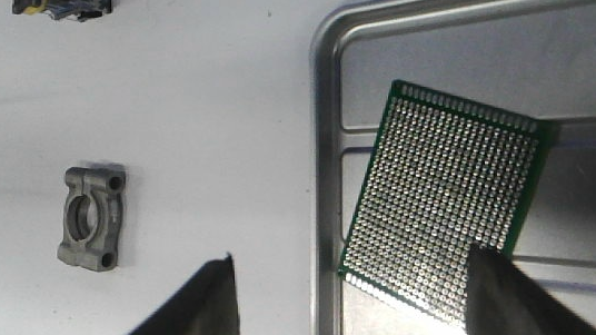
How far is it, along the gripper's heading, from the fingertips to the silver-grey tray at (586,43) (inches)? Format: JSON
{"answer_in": 3.0}

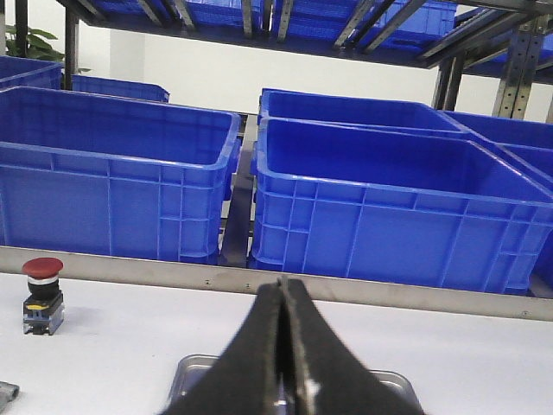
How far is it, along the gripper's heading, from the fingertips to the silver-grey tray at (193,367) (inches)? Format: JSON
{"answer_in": 9.7}

